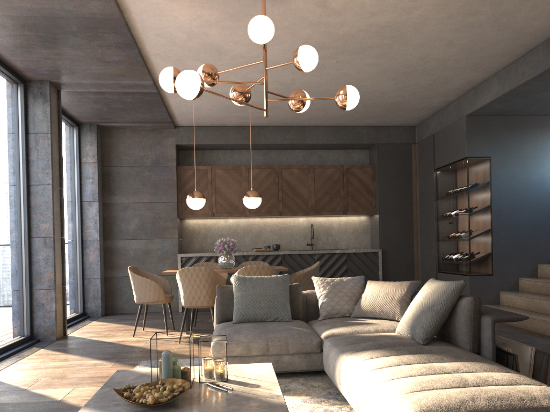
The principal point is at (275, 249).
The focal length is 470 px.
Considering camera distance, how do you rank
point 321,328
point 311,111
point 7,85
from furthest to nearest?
1. point 311,111
2. point 7,85
3. point 321,328

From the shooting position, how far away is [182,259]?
7735 millimetres

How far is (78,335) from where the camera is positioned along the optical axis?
230 inches

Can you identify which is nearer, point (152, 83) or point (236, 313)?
point (236, 313)

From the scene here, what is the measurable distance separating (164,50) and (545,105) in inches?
187

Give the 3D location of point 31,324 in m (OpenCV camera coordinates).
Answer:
(-2.78, 0.86, 5.43)

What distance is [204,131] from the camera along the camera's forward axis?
7.83m

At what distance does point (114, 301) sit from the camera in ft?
25.3

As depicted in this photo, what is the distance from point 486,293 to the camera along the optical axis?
6489mm

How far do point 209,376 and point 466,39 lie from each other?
4223mm

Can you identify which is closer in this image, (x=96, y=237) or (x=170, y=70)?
(x=170, y=70)

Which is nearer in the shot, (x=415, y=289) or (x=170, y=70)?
(x=170, y=70)

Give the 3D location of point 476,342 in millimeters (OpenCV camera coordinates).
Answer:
(1255, 580, 2950)

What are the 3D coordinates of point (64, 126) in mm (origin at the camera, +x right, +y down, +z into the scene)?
(-3010, -1760, 6772)

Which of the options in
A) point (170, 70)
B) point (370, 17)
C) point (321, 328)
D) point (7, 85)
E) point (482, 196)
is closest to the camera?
point (170, 70)

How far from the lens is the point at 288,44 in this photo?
15.6 ft

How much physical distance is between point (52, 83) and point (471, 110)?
207 inches

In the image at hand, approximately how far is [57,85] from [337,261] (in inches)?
190

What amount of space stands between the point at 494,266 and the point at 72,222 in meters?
6.07

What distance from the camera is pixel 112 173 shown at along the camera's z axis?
7.70 meters

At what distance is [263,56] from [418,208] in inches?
202

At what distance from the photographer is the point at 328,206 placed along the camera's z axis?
8.17 meters

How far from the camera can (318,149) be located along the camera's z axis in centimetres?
850
